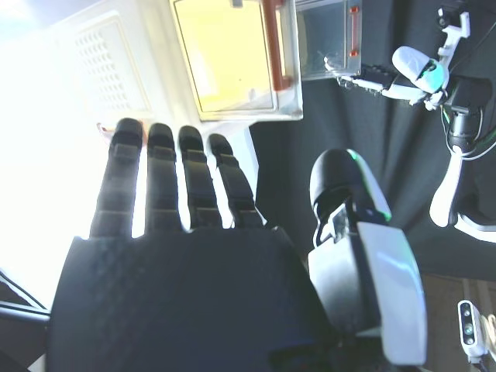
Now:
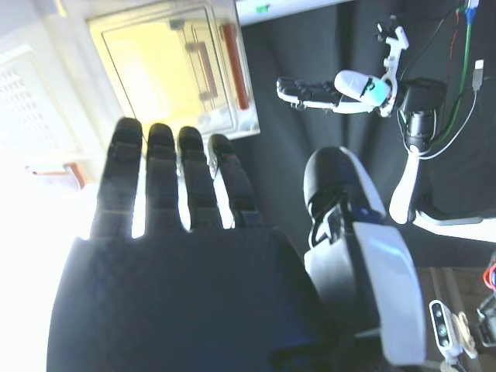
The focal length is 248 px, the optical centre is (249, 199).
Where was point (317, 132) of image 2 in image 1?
[359, 124]
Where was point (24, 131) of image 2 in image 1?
[100, 91]
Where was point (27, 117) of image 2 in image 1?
[105, 77]
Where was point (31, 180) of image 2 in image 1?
[99, 138]
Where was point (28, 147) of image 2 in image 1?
[101, 106]
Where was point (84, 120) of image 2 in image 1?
[155, 80]
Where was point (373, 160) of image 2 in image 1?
[416, 157]
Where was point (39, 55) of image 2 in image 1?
[124, 19]
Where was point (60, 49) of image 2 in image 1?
[144, 14]
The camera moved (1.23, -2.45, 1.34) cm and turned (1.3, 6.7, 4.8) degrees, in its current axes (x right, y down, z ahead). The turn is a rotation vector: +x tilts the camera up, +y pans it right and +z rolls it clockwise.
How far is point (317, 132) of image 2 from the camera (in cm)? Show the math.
Same point in image 1: (359, 124)
Lens distortion: small
Without the rotation = (359, 124) rotated by (-1.3, -6.7, -4.8) degrees = (319, 126)
Shift in y = 126 - 132 = -6 px, too small to triangulate
Estimated depth ≈ 73.6 cm
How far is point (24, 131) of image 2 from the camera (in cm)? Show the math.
Same point in image 1: (100, 91)
Lens distortion: too large to triangulate
Estimated depth ≈ 17.5 cm
